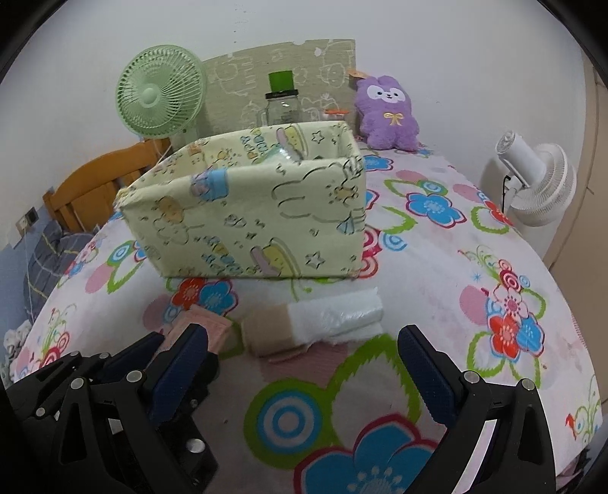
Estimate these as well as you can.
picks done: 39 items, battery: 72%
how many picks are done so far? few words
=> 39 items
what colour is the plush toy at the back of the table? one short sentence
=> The plush toy is purple.
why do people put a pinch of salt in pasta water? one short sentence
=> It seasons the pasta as it cooks.
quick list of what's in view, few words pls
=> Fans, box, plush toy, bottle, chair, floral tablecloth
How far does the purple plush toy near (388, 110) sit from the floral bedspread near (437, 266)? In cm, please. No need to be exact.
=> 40 centimeters.
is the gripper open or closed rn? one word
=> Open
Please tell me the depth of the box near (247, 213) as seen from the camera. In cm, please. No need to be exact.
=> 15 centimeters.
